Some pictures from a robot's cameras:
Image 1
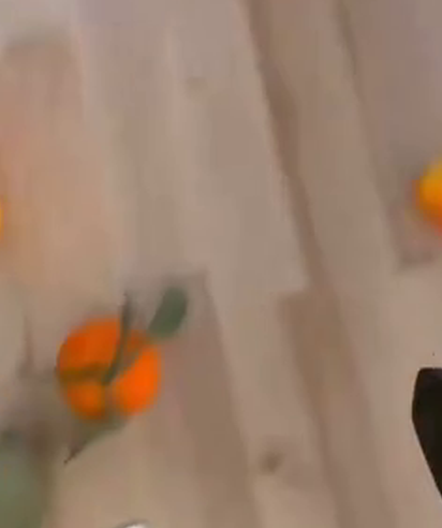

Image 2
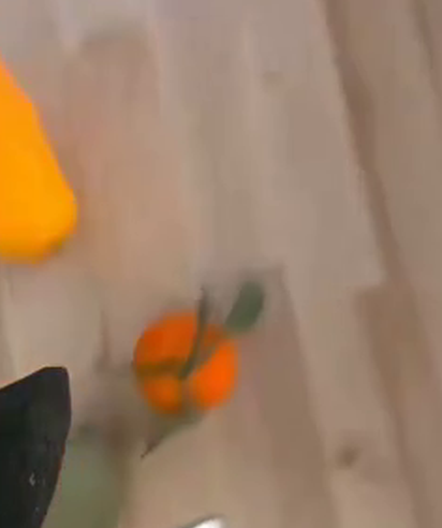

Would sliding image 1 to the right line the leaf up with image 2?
Yes.

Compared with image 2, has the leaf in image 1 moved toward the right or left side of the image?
Left.

